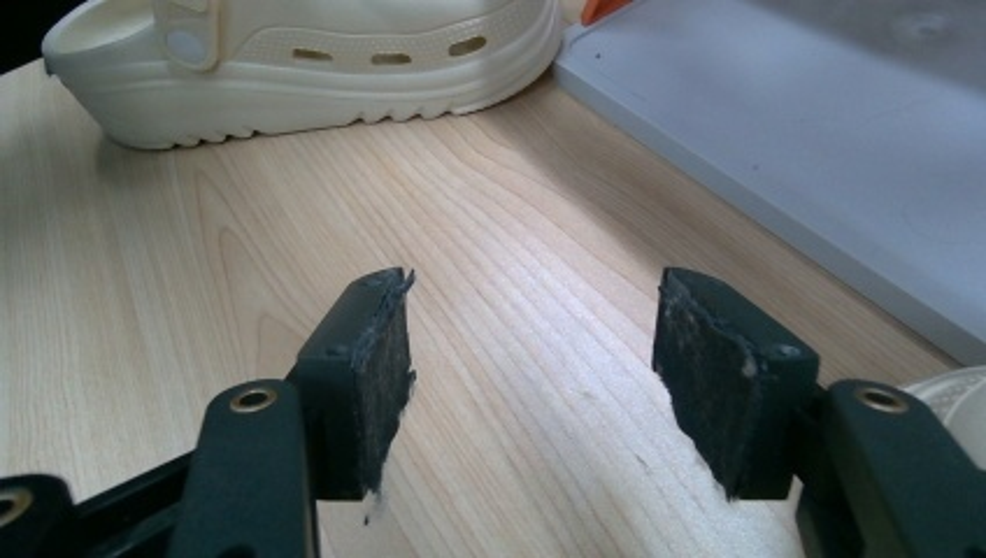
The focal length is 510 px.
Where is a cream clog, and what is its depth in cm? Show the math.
Pixel: (187, 73)
Edge pixels: (56, 74), (538, 74)
Span in pixels = 538 - 56 = 482 px
Actual span ≈ 23.7 cm
Depth = focal length * actual span / span in pixels = 510 * 23.7 / 482 = 25.1 cm
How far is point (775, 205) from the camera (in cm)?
18.3
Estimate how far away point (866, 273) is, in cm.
16.4
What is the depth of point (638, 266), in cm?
18.9
